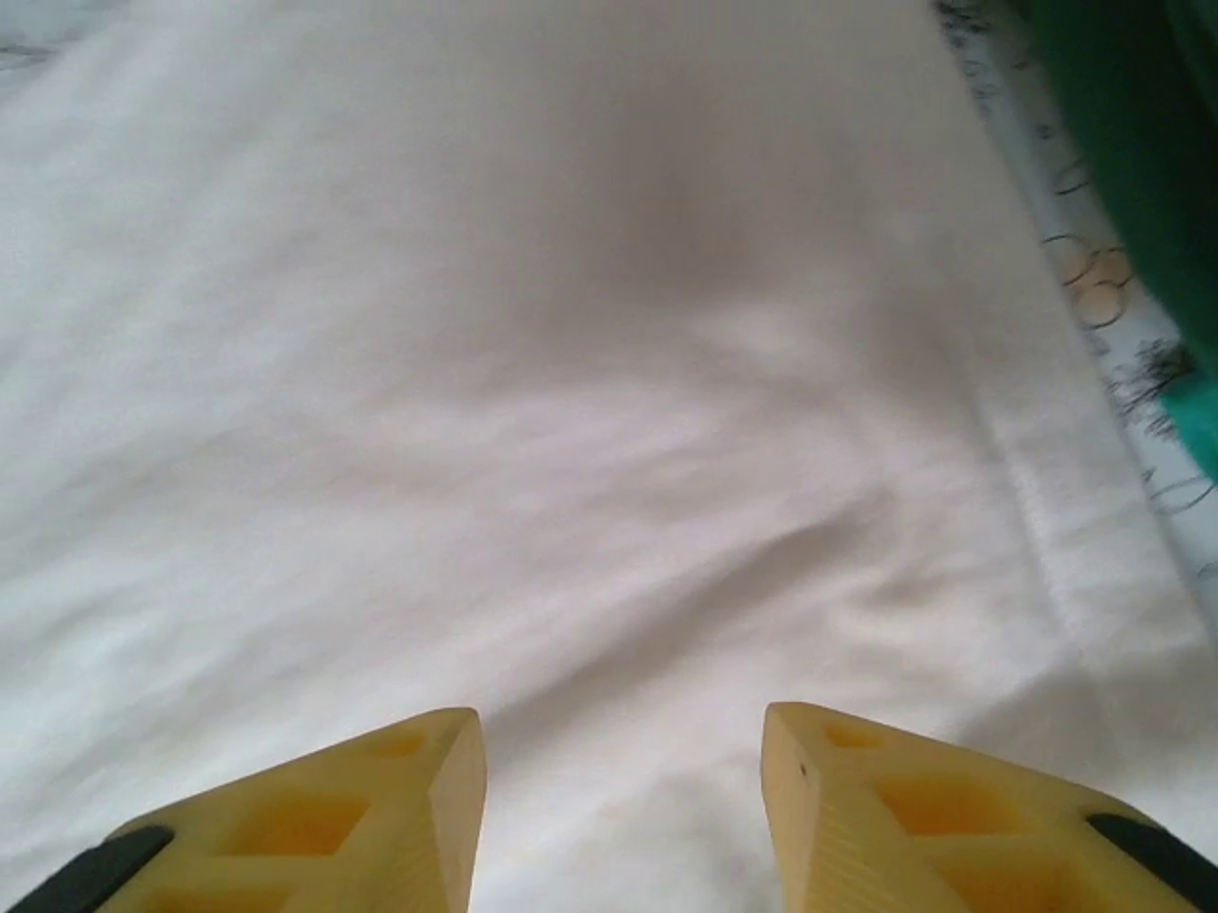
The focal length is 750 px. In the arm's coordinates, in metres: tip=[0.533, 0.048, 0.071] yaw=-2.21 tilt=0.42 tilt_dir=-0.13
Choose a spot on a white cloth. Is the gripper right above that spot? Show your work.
White cloth: at (594, 371)
Where the gripper would land: (678, 614)
Error right in the picture ≈ -0.016 m
Error up in the picture ≈ 0.048 m
Picture right, in the arm's axes = (cos(yaw), sin(yaw)) = (cos(-2.21), sin(-2.21)) = (-0.597, -0.803)
Picture up, in the arm's axes = (-sin(yaw), cos(yaw)) = (0.803, -0.597)
Move = error right * picture right + error up * picture up = -0.016 * (-0.597, -0.803) + 0.048 * (0.803, -0.597) = (0.048, -0.016) m
Target = tip + move = (0.533, 0.048) + (0.048, -0.016) = (0.581, 0.032) m
Length of the move = sqrt(0.048^2 + (-0.016)^2) = 0.051 m
Lined up (within 0.02 m)? 0.051 >= 0.02, so no
